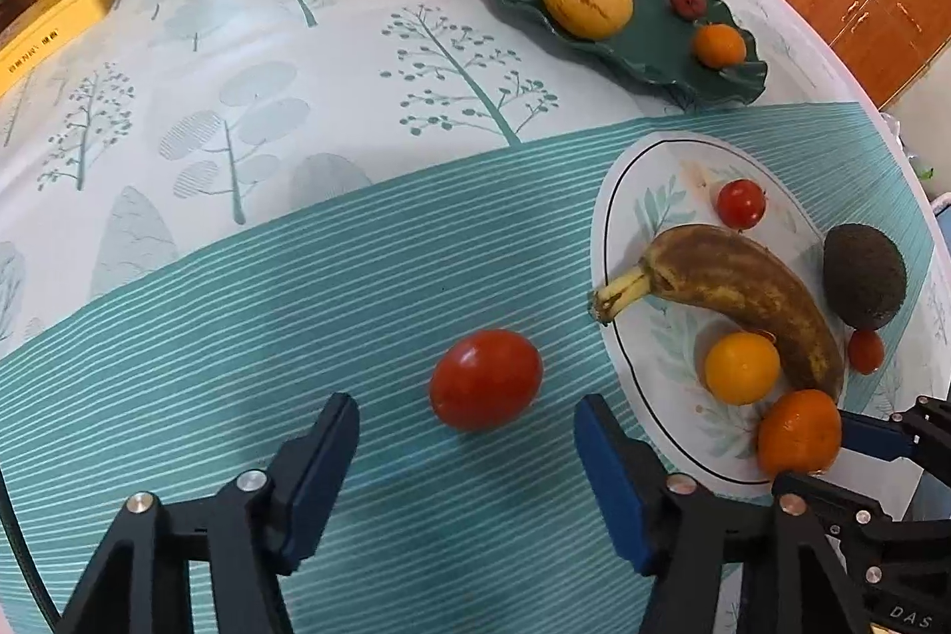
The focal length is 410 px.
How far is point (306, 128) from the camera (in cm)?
17.1
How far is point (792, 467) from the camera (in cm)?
12.1
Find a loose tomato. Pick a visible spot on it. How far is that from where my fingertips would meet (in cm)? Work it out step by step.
Where the fingertips would meet: pixel (460, 404), depth ~ 13.1 cm
Loose tomato: pixel (486, 379), depth ~ 11.6 cm
Ahead = object depth - fingertip depth = 11.6 - 13.1 = -1.5 cm
Right of the fingertips ~ 0.8 cm
Down from the fingertips ~ -1.1 cm
Total distance = sqrt(ahead**2 + right**2 + down**2) = sqrt((-1.5)**2 + 0.8**2 + (-1.1)**2) = 2.0 cm
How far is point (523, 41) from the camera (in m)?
0.210
